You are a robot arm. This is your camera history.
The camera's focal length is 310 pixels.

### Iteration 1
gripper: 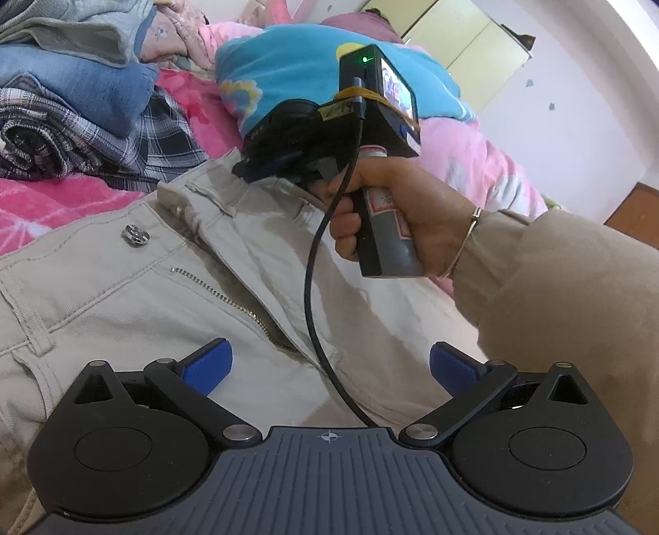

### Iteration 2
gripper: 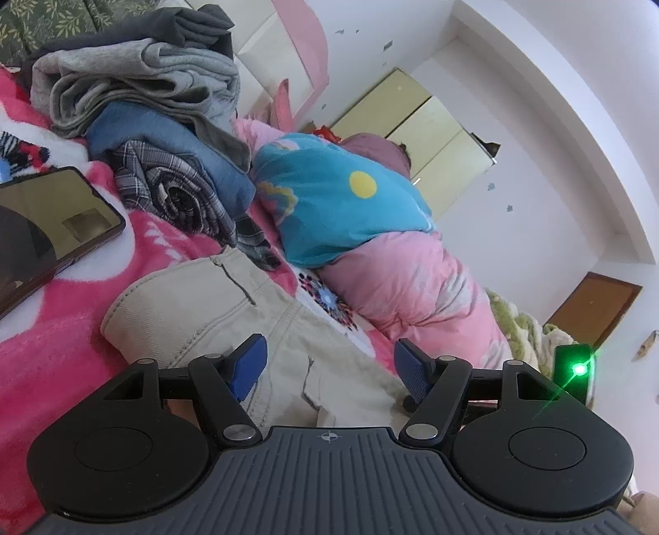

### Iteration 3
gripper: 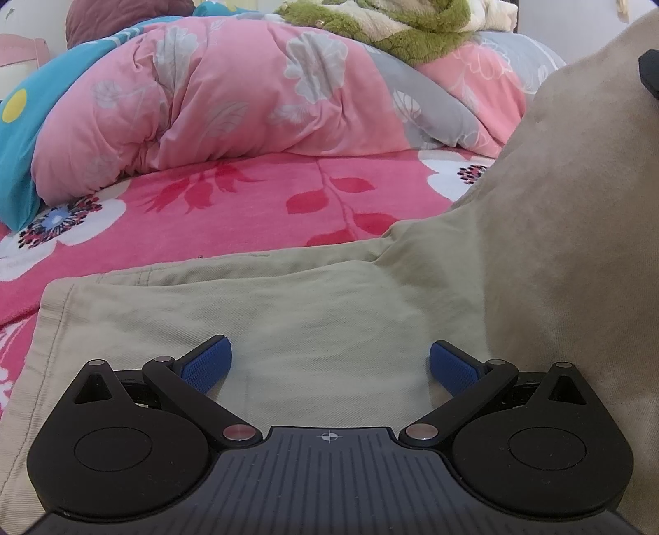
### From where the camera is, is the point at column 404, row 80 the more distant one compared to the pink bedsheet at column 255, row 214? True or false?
True.

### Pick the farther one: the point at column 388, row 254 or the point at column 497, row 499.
The point at column 388, row 254.

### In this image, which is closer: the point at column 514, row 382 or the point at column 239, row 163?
The point at column 514, row 382.

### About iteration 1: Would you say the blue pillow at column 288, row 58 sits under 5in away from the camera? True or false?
False.

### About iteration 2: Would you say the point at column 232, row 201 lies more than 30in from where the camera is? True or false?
False.

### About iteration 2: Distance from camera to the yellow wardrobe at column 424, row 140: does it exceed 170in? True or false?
False.

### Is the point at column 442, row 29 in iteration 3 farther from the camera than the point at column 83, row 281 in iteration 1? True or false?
True.

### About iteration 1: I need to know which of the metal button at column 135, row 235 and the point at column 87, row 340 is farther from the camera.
The metal button at column 135, row 235.

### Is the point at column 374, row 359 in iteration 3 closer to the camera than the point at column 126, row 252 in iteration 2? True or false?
True.

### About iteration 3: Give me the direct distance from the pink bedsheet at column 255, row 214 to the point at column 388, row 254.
6.1in.

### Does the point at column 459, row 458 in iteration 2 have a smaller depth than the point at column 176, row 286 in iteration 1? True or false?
True.

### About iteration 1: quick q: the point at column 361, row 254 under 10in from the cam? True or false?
True.

